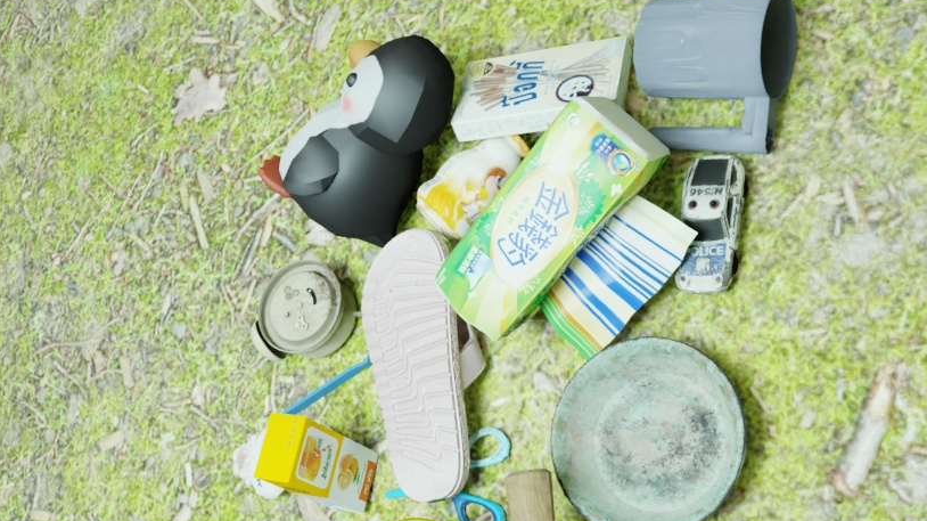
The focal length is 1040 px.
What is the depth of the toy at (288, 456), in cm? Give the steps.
Edge pixels: (233, 455), (334, 480)
Actual size ≈ 10.2 cm
Size in pixels = √((334 − 233)² + (480 − 455)²) = 104 px
Depth = focal length × actual size ÷ size in pixels = 1040 × 10.2 ÷ 104 = 102.0 cm
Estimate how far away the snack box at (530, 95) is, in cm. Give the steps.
Edge pixels: (456, 106), (628, 77)
Actual size ≈ 15.2 cm
Size in pixels = √((628 − 456)² + (106 − 77)²) = 174 px
Depth = focal length × actual size ÷ size in pixels = 1040 × 15.2 ÷ 174 = 90.9 cm
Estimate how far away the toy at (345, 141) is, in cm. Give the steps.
Edge pixels: (437, 47), (313, 220)
Actual size ≈ 19.1 cm
Size in pixels = √((437 − 313)² + (220 − 47)²) = 213 px
Depth = focal length × actual size ÷ size in pixels = 1040 × 19.1 ÷ 213 = 93.3 cm
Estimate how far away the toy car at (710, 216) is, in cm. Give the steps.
Edge pixels: (717, 154), (702, 293)
Actual size ≈ 11.0 cm
Size in pixels = √((717 − 702)² + (293 − 154)²) = 140 px
Depth = focal length × actual size ÷ size in pixels = 1040 × 11.0 ÷ 140 = 81.7 cm
